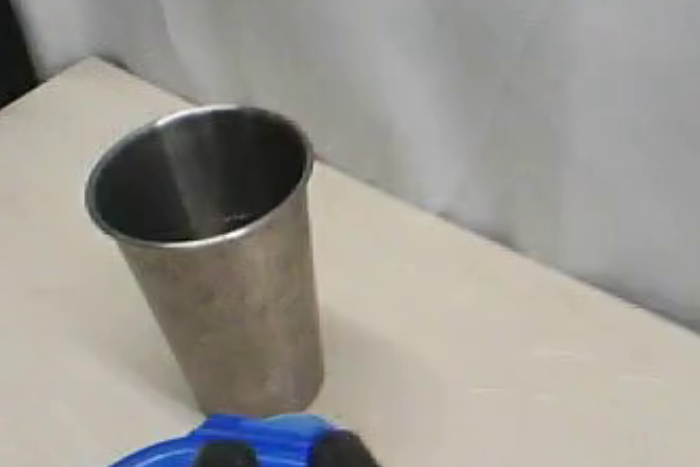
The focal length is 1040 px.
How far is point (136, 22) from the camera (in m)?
0.662
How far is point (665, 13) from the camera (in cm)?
38.2
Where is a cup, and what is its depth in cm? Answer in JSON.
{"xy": [199, 195], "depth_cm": 44.9}
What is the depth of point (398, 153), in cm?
54.4
